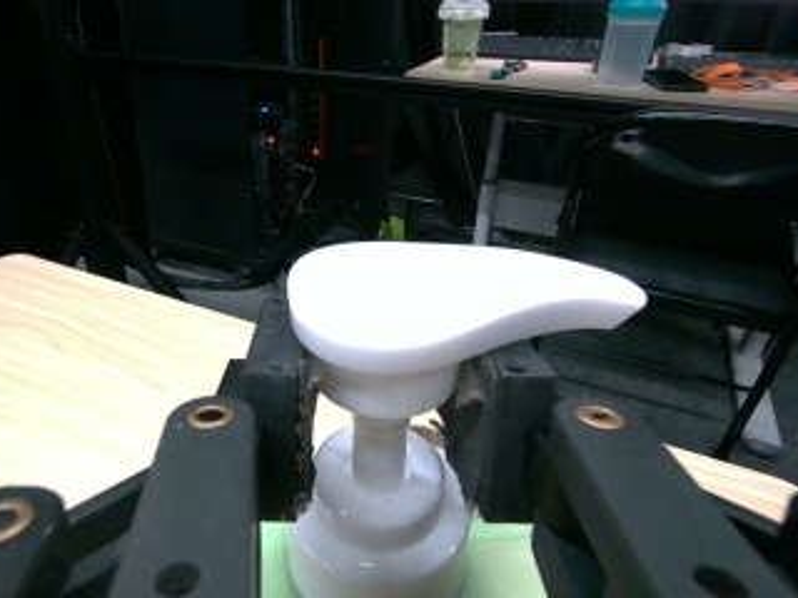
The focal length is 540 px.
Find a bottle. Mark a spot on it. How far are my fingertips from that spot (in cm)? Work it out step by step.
Where the fingertips would meet: at (371, 330), depth ≈ 11.2 cm
Bottle: at (624, 71), depth ≈ 97.6 cm
Ahead = object depth - fingertip depth = 97.6 - 11.2 = 86.4 cm
Right of the fingertips ≈ 52.9 cm
Down from the fingertips ≈ -42.0 cm
Straight-line distance = √(ahead² + right² + down²) = √(86.4² + 52.9² + (-42.0)²) = 109.7 cm
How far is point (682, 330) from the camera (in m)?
1.59
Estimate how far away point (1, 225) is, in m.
1.46
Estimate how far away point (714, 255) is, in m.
1.04
